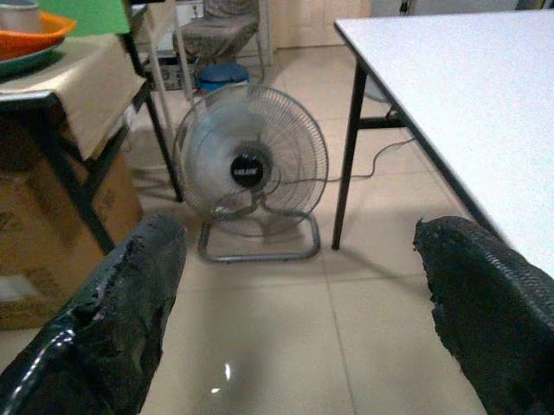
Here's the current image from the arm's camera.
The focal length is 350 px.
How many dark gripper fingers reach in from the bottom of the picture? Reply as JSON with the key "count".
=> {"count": 2}
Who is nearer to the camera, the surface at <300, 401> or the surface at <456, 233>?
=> The surface at <456, 233> is nearer the lens.
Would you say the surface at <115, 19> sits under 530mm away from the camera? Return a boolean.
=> False
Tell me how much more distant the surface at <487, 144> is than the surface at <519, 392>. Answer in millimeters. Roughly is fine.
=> It's 294mm deeper.
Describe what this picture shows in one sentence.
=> A fan stands on the floor between a white-topped table on the right and a cluttered table on the left, with two dark gripper fingers in the foreground.
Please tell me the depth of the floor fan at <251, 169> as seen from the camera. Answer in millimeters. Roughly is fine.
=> 912mm or so.
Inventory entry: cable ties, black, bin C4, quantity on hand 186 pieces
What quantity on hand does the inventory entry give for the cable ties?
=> The entry gives 186 pieces on hand.
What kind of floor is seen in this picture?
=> Shiny, light-coloured tiles
